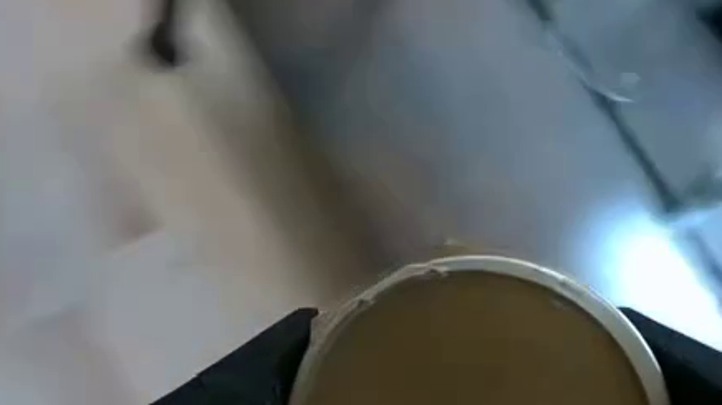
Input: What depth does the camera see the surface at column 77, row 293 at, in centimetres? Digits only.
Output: 30
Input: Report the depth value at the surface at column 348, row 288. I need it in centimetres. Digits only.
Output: 36
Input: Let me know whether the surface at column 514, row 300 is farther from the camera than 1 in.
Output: yes
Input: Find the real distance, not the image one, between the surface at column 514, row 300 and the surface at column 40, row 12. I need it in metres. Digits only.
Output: 0.38
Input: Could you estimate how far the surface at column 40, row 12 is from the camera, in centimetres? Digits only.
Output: 36
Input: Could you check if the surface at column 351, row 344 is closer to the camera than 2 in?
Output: no
